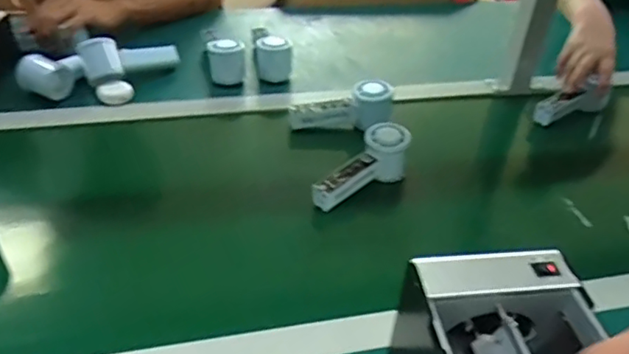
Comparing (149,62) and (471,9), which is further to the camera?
(471,9)

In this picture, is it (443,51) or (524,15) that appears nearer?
(524,15)

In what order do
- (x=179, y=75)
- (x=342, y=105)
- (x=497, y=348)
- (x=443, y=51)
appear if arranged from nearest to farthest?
1. (x=497, y=348)
2. (x=342, y=105)
3. (x=179, y=75)
4. (x=443, y=51)

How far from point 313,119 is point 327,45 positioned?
27.8 centimetres

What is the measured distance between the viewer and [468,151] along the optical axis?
3.629 ft

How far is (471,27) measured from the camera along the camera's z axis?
1102mm

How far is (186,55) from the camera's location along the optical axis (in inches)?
38.69

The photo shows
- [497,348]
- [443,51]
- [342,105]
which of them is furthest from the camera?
[443,51]

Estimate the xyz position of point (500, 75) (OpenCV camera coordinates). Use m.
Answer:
(0.314, -0.171, 0.983)

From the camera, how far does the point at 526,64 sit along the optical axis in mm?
958

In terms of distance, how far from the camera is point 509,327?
1.400ft

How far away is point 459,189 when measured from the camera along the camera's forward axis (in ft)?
3.812

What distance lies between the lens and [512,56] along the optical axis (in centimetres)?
95.5

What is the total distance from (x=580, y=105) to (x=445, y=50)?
0.871ft

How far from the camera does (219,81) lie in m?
0.943

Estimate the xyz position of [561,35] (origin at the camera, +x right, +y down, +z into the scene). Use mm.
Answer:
(426, -244, 1004)

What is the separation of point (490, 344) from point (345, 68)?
0.657 m

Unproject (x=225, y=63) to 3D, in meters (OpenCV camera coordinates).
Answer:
(-0.143, -0.181, 0.933)

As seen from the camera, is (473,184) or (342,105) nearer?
(342,105)

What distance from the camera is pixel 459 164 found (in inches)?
44.48

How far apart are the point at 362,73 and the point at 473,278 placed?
1.978 feet

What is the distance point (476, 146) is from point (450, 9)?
32.8 centimetres

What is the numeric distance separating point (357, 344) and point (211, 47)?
0.564 meters
